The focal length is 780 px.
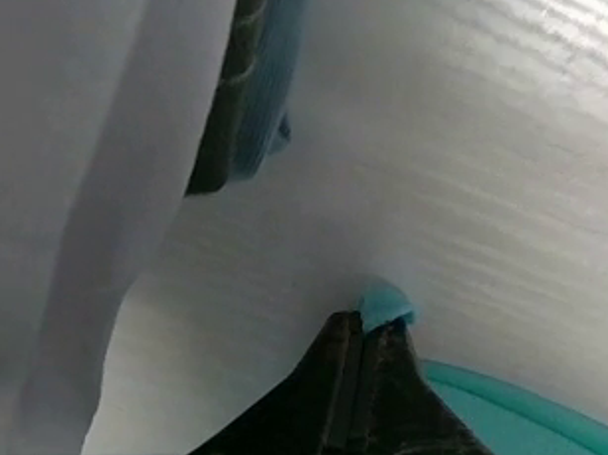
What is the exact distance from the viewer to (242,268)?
14.9 centimetres

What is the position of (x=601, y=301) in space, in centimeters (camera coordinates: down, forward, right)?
(1.4, 14.2, 5.7)

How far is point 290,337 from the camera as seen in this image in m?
0.152

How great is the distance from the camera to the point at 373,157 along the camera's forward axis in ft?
0.457

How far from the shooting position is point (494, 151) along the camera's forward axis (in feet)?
0.447

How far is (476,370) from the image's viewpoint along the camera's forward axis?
14.9 cm

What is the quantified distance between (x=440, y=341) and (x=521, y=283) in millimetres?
19

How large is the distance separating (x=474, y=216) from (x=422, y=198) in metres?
0.010

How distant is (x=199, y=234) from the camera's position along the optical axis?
0.148 meters

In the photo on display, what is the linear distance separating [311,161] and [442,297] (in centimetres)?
3.6

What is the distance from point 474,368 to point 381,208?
0.123 ft

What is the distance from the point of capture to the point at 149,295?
0.152 m

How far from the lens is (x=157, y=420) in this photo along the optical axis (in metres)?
0.161

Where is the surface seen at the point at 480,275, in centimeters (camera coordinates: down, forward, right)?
(0.9, 14.4, 3.3)

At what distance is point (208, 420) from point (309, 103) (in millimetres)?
68

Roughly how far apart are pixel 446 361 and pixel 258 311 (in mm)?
38

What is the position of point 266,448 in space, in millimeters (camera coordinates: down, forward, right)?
(24, 84, -4)

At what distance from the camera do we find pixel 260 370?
0.155 m
